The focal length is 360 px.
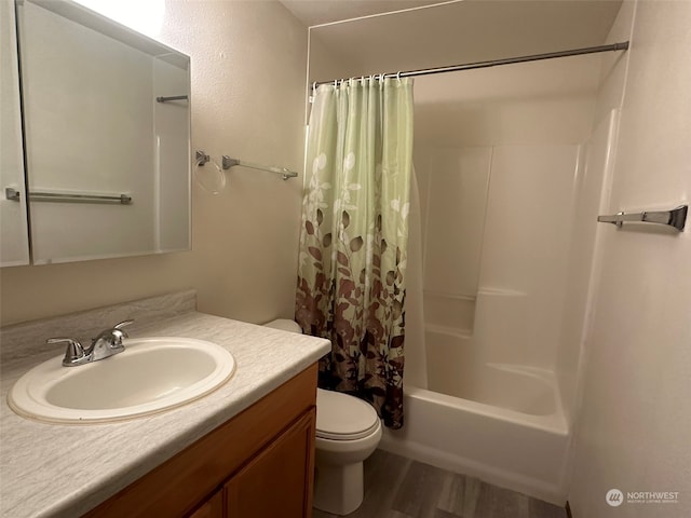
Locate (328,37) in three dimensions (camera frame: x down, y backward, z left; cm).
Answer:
(-129, -207, 10)

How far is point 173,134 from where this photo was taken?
4.12ft

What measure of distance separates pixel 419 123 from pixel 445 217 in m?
0.71

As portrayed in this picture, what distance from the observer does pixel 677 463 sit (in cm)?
73

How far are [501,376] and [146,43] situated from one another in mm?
2576

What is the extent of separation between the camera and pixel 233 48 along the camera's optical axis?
1.51 metres

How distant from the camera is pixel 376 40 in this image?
2.09 metres

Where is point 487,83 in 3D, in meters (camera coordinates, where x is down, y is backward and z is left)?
(-1.18, -2.40, -0.96)

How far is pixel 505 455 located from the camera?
172cm

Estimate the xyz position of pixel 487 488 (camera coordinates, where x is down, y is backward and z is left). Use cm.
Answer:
(112, -174, -69)

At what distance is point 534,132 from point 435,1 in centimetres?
109

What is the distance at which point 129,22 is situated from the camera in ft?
3.60

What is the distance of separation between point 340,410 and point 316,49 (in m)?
1.99

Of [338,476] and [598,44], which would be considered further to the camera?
[598,44]

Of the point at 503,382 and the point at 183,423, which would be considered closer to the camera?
the point at 183,423

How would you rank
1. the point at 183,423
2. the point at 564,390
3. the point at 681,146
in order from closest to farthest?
the point at 183,423
the point at 681,146
the point at 564,390

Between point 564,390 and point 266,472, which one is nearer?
point 266,472

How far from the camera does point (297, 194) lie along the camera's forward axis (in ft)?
6.68

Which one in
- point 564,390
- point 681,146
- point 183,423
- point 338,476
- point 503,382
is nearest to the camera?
point 183,423

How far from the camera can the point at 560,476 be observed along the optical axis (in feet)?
5.38

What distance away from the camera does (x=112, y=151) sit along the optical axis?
1.09 metres

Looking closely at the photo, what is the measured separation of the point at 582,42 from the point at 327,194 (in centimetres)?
168

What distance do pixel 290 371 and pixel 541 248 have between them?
2021mm
